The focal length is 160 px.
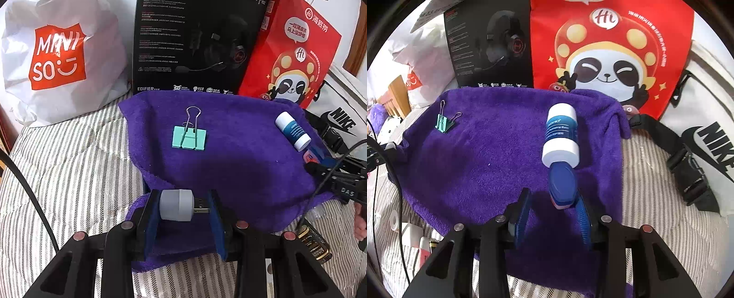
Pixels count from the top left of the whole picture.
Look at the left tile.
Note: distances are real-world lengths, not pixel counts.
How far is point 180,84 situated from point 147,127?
13.3cm

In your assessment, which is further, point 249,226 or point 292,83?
point 292,83

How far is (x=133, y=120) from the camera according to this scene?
192mm

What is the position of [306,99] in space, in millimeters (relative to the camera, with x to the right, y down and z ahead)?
(322, -132, 321)

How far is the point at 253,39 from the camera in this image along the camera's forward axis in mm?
218

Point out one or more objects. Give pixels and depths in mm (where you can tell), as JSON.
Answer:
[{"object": "white Miniso bag", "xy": [59, 56], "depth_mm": 121}, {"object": "purple towel", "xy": [239, 167], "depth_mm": 204}, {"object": "small dark bottle", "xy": [314, 244]}, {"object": "small grey USB lamp", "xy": [177, 204], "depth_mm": 102}, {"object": "mint binder clip", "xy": [189, 137], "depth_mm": 205}, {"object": "black headset box", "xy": [194, 35], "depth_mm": 209}]

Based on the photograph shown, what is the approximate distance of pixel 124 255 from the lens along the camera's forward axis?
5.3cm

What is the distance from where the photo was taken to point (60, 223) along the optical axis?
124 mm

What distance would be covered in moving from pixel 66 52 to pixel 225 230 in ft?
0.711

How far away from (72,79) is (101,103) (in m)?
0.082

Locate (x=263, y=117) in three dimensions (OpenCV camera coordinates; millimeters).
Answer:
(157, -62, 285)

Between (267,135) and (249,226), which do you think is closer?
(249,226)

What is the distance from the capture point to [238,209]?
0.165 m

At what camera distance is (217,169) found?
196mm

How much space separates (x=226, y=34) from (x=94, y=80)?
0.215 m

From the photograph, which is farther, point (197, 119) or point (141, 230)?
point (197, 119)

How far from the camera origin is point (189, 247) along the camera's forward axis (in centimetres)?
12.8

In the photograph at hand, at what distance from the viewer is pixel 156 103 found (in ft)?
0.751
